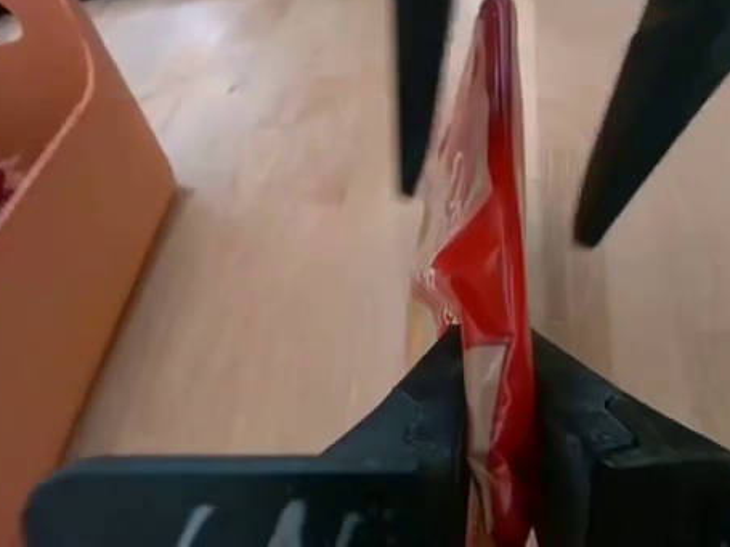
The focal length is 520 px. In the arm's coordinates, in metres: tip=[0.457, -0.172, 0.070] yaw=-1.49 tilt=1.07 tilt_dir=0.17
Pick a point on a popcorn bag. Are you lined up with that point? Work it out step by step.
Popcorn bag: at (485, 275)
Going straight down, the gripper lands at: (490, 353)
Offset right in the image ≈ 0.002 m
Offset up in the image ≈ -0.002 m
Image right, in the arm's axes = (cos(yaw), sin(yaw)) = (cos(-1.49), sin(-1.49)) = (0.081, -0.997)
Image up, in the arm's axes = (-sin(yaw), cos(yaw)) = (0.997, 0.081)
Move = offset right * image right + offset up * image up = 0.002 * (0.081, -0.997) + (-0.002) * (0.997, 0.081) = (-0.002, -0.002) m
Target = tip + move = (0.457, -0.172) + (-0.002, -0.002) = (0.455, -0.174) m
Distance to move = sqrt((-0.002)^2 + (-0.002)^2) = 0.003 m
Lined up (within 0.02 m)? 0.003 < 0.02, so yes
